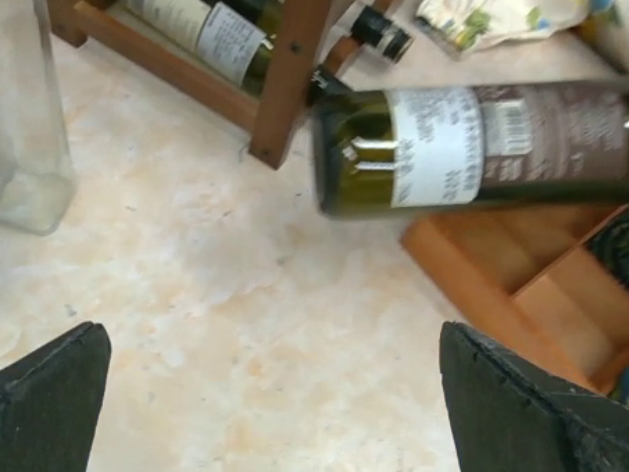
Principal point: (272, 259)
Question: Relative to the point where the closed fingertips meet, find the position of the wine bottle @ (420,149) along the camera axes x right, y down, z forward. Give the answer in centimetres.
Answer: [7.5, -7.6, 15.6]

